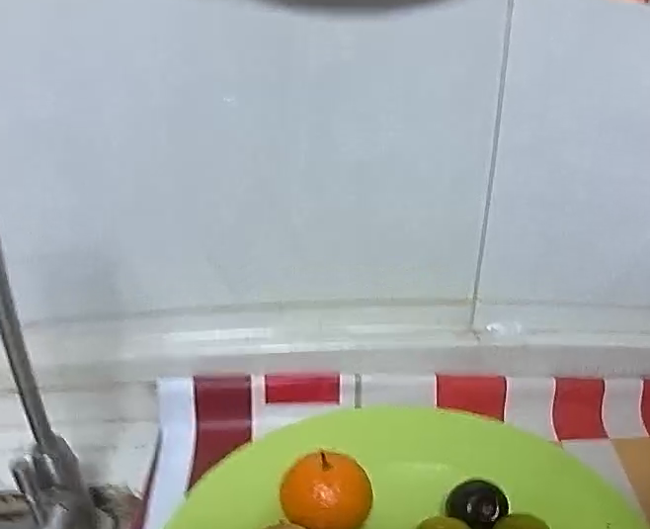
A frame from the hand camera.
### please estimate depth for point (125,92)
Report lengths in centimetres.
28.1

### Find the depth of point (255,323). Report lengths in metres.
0.334

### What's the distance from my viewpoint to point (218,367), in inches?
12.8

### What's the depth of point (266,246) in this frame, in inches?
12.6

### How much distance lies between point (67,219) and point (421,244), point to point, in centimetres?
18.8

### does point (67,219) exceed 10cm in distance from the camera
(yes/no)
Yes

